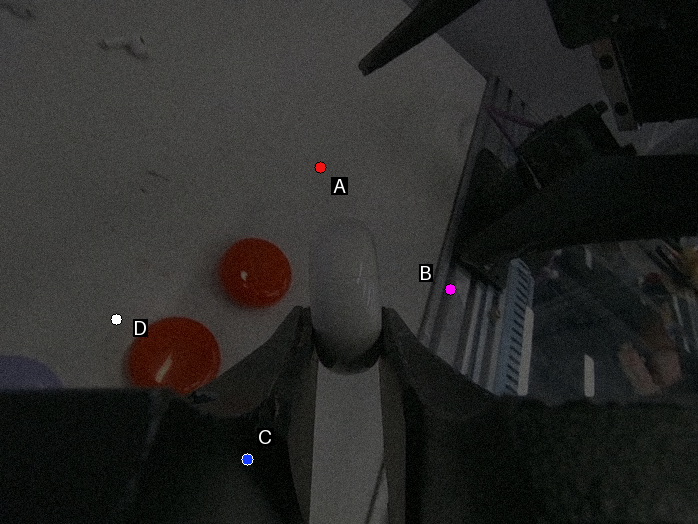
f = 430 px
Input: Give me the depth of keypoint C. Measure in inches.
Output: 2.1 in, roughly.
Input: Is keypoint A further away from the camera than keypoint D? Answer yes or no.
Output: Yes
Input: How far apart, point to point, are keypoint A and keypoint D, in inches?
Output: I get 8.2 in.
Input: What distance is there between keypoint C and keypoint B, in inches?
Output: Close to 14.7 in.
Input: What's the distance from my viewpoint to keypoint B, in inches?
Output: Maybe 16.1 in.
